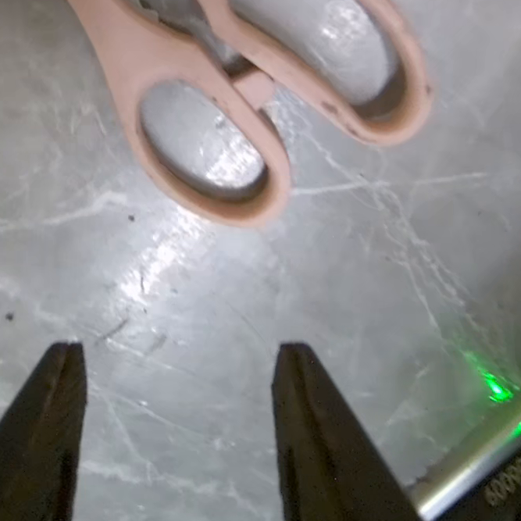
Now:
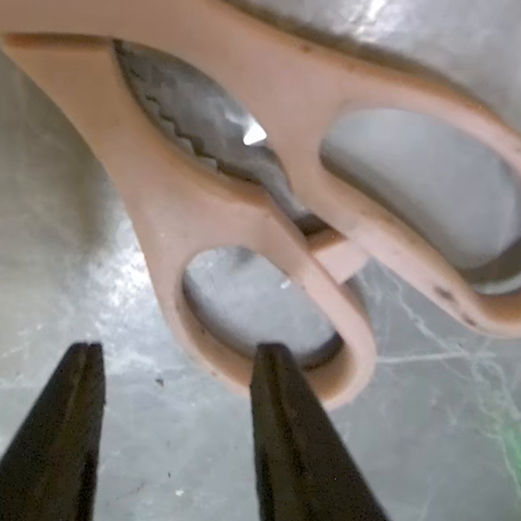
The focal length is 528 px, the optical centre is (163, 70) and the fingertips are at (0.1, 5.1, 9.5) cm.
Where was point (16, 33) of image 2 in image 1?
out of view
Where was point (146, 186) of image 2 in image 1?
[108, 29]
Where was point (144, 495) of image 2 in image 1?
[126, 332]
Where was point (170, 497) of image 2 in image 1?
[147, 334]
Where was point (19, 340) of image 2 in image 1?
[21, 183]
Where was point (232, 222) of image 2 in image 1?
[171, 56]
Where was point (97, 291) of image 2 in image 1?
[78, 136]
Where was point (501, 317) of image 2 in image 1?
[376, 128]
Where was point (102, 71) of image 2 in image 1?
out of view
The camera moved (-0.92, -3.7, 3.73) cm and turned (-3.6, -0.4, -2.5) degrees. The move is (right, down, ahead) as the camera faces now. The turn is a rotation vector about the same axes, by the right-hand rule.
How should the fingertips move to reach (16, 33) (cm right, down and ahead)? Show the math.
Match in image 1: out of view, so can't triangulate
Depth ≈ 8.4 cm
Right of the camera = (x − centre x) × depth ÷ focal length = (16 − 163) × 8.4 ÷ 528 = -2.3 cm
Down from the camera = (y − centre y) × depth ÷ focal length = (33 − 70) × 8.4 ÷ 528 = -0.6 cm
Offset = (right, down, depth) − fingertips = (-2.3, -0.6, 8.4) − (0.1, 5.1, 9.5) = (-2.4, -5.7, -1.1) cm
Would the fingertips close on that exact spot? no
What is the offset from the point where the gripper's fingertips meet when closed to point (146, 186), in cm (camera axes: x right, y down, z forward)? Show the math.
Match in image 1: (108, 29)
Lens distortion: small
Corrected for the turn = (108, 29) rotated by (3.6, 0.4, 2.5) degrees = (114, -7)
Shift in y = -7 − 186 = -193 px
Pixels from centre = -7 − 70 = -77 px
Depth = (focal length × move down − pixels from centre × move ahead) ÷ shift = (528 × (-3.7) − (-77) × 3.73) ÷ (-193) = (-1953.6 − (-287.21)) ÷ (-193) = -1666.39 ÷ (-193) = 8.6 cm
Right of the camera = (x − centre x) × depth ÷ focal length = (146 − 163) × 8.6 ÷ 528 = -0.3 cm
Down from the camera = (y − centre y) × depth ÷ focal length = (186 − 70) × 8.6 ÷ 528 = 1.9 cm
Offset = (right, down, depth) − fingertips = (-0.3, 1.9, 8.6) − (0.1, 5.1, 9.5) = (-0.4, -3.2, -0.9) cm
Would the fingertips close on that exact spot? no
